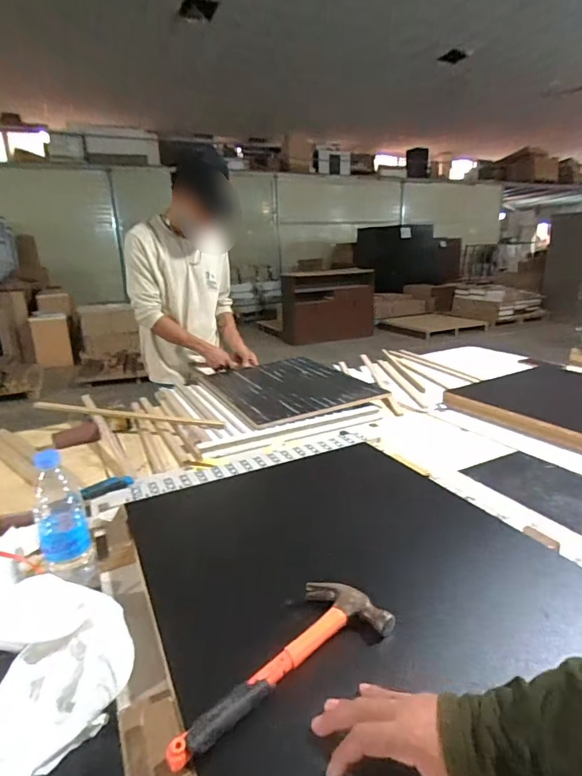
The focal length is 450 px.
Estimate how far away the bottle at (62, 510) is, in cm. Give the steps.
Opposite edges: (46, 449), (77, 584)
Actual span ~ 20.6 cm
Span in pixels = sqrt((77 - 46)**2 + (584 - 449)**2) = 139 px
Depth = focal length * actual span / span in pixels = 450 * 20.6 / 139 = 66.7 cm
